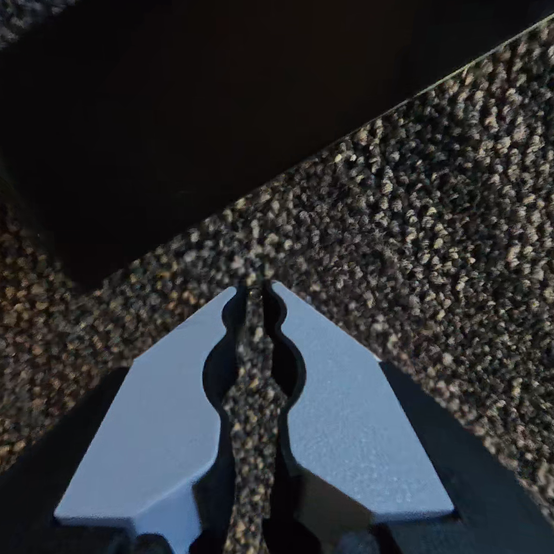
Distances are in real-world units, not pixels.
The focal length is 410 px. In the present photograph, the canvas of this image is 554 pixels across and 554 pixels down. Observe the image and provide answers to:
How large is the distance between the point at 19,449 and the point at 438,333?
7.35 inches

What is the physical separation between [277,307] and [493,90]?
0.126 metres

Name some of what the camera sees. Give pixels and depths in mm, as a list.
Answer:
- carpet (509, 256): 173 mm

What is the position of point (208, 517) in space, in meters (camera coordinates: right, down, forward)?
(-0.013, 0.044, 0.069)

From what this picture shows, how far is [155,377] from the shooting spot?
3.47 inches

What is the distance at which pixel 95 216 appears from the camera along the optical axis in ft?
0.450

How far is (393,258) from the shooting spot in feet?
0.561

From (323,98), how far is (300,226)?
0.048m

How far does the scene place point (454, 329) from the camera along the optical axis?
173 mm

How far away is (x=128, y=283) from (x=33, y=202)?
45 mm

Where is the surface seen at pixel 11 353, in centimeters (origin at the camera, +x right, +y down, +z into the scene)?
(-11.1, 3.3, 16.2)

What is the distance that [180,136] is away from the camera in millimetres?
136

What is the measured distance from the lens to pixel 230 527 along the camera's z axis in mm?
170

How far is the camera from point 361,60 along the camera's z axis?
0.449 feet

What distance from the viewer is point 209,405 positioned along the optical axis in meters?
0.081
